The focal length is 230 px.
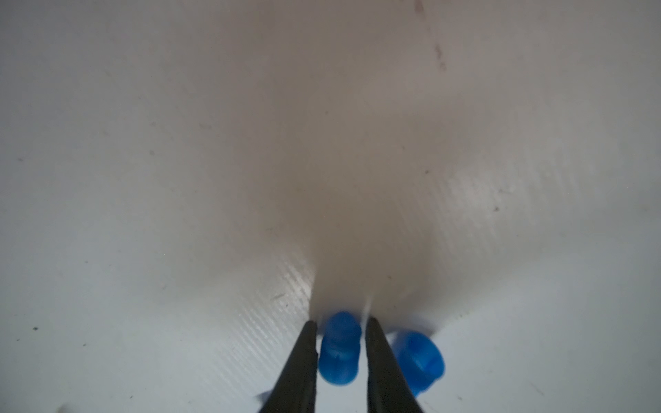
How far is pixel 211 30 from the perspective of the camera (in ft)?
0.222

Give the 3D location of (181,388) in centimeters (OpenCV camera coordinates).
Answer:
(-7.8, 8.7, 11.7)

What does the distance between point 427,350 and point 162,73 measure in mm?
130

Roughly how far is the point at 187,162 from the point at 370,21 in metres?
0.072

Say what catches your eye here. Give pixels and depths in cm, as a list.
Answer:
- blue stopper (340,350): 8.8 cm

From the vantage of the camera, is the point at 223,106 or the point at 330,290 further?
the point at 330,290

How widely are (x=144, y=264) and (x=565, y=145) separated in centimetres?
15.5

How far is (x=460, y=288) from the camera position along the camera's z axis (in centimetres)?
9.0

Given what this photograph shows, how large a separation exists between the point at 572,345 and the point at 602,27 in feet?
0.340

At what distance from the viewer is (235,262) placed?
93 mm

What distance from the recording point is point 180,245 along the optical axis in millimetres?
91

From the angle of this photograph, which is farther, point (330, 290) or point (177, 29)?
point (330, 290)

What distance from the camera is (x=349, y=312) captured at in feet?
0.321

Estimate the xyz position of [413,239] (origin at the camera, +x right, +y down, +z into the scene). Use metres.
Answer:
(0.029, 0.013, 0.085)

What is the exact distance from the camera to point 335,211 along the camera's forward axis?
0.084m

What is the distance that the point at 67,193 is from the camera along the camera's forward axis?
0.280 feet

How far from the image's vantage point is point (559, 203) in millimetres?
75
